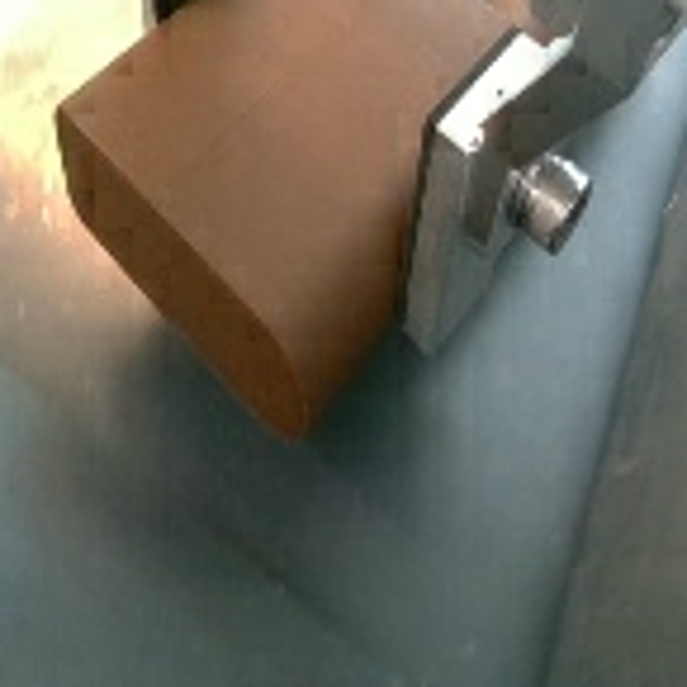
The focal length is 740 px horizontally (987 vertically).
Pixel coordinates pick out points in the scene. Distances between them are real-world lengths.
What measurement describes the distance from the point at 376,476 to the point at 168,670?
0.061m

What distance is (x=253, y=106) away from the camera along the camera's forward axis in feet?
0.453

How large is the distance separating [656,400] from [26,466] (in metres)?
0.115

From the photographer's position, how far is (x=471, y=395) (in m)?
0.160

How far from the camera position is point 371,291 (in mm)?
130

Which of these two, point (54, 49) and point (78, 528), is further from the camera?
point (54, 49)

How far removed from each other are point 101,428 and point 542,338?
0.096 meters

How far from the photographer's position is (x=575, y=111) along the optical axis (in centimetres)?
10.9

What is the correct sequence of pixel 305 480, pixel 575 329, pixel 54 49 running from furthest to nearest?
pixel 54 49, pixel 575 329, pixel 305 480

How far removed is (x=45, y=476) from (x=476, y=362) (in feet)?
0.299

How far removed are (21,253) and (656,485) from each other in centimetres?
13.6

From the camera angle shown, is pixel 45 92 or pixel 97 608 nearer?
pixel 97 608

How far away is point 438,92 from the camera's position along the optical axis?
142mm

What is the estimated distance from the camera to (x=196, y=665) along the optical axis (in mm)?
102

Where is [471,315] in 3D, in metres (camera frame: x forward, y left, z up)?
(0.169, -0.028, 0.005)

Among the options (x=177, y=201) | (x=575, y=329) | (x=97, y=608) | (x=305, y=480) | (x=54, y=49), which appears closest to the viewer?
(x=97, y=608)

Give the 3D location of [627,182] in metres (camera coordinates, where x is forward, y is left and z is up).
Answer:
(0.192, -0.071, 0.031)

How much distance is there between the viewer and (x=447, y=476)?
15.1cm

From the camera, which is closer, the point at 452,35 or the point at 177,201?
the point at 177,201

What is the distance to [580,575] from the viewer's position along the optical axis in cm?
13.5

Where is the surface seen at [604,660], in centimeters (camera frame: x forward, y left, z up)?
(12.2, -4.1, -3.8)

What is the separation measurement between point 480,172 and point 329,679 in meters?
0.062

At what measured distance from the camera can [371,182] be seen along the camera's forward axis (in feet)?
0.436
